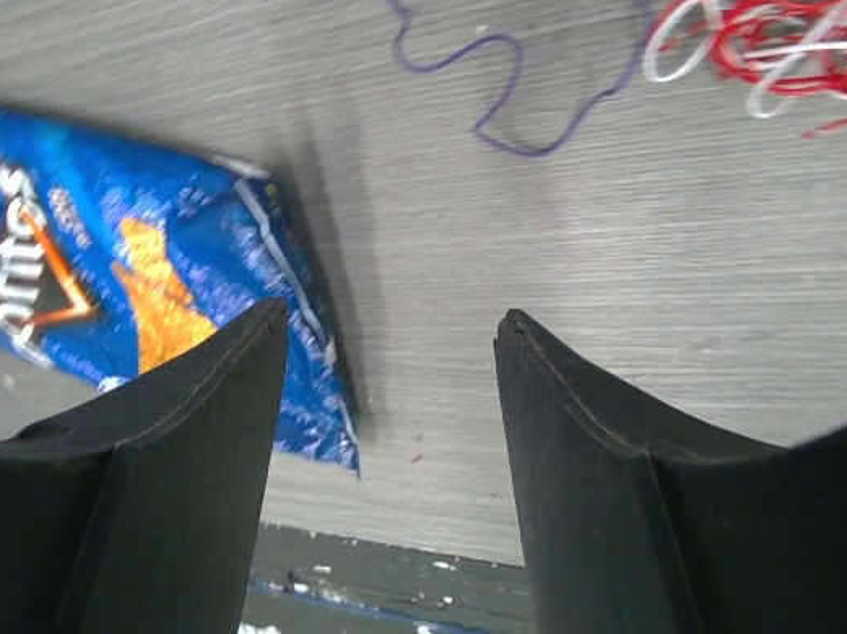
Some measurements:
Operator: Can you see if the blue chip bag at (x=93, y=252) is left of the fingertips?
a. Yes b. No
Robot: a
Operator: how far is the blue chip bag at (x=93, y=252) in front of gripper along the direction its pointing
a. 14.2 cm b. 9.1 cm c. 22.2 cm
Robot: a
